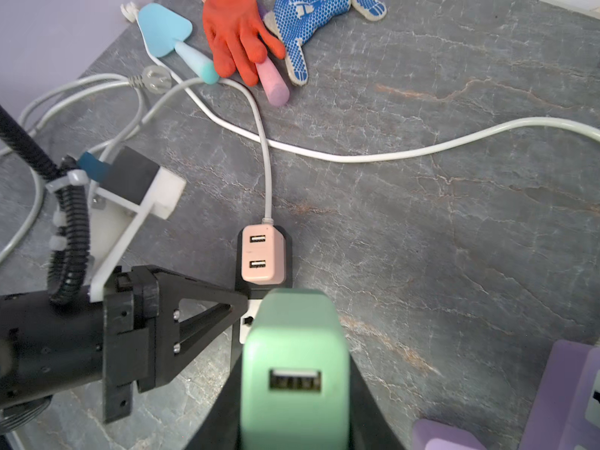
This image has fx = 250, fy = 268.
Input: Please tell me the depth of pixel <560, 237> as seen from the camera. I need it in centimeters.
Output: Close to 23.8 cm.
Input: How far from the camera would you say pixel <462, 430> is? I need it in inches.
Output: Looks like 8.2 in.
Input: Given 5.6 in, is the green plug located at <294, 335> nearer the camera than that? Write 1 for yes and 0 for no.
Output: 1
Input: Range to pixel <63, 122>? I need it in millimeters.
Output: Close to 364 mm.
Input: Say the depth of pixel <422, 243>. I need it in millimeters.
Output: I'd estimate 252 mm.
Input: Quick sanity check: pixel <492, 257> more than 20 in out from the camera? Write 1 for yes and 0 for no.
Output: 0
